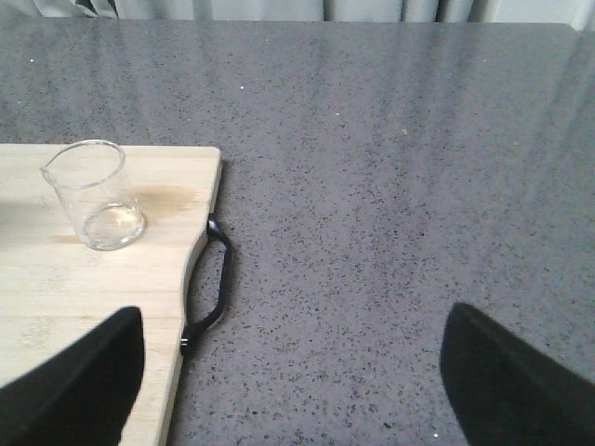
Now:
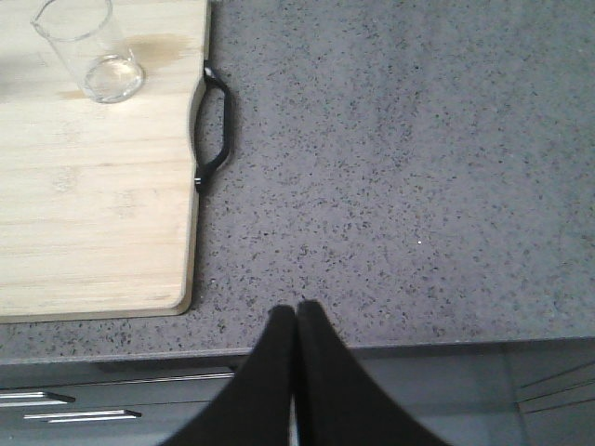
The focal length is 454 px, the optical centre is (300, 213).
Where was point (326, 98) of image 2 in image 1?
[331, 258]
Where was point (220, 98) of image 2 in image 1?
[221, 252]
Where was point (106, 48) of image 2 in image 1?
[111, 196]
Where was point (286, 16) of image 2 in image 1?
[294, 177]
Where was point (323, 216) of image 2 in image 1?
[323, 394]
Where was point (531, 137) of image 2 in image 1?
[549, 315]
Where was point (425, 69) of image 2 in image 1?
[431, 236]
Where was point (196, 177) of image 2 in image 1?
[183, 337]
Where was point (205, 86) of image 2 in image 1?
[207, 239]
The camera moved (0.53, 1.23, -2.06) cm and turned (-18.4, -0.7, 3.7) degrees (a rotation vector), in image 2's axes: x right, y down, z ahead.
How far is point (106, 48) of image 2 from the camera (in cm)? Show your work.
Match in image 1: (111, 196)
Lens distortion: small
Corrected for the turn = (111, 196) rotated by (18.4, 0.7, -3.7) degrees = (100, 57)
Disparity in y = 57 - 48 = 9 px, too small to triangulate
Estimated depth ~ 30.7 cm
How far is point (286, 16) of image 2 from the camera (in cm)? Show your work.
Match in image 1: (294, 177)
Lens distortion: small
Corrected for the turn = (294, 177) rotated by (18.4, 0.7, -3.7) degrees = (292, 21)
Disparity in x = 292 - 286 = 6 px, too small to triangulate
Estimated depth ~ 39.7 cm
